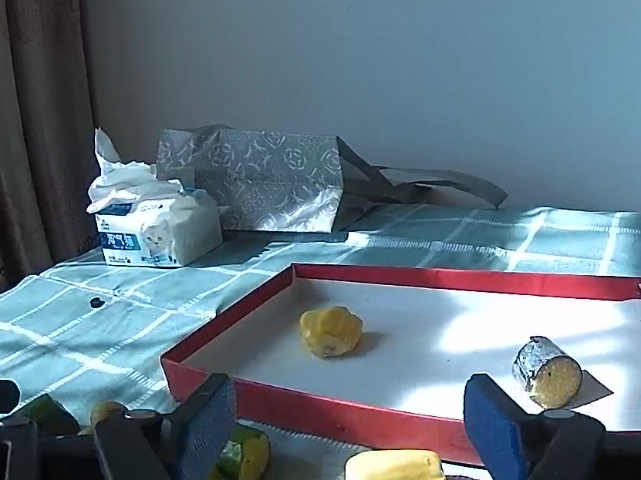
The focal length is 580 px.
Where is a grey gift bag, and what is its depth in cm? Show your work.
Position in the image: (271, 181)
Endpoints: (326, 233), (335, 136)
Apparent size = √((335 − 326)² + (233 − 136)²) = 97 px
Physical size ≈ 11.2 cm
Distance = focal length × physical size / apparent size = 580 × 11.2 / 97 = 67.0 cm
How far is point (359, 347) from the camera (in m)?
0.421
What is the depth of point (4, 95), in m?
0.976
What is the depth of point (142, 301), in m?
0.559
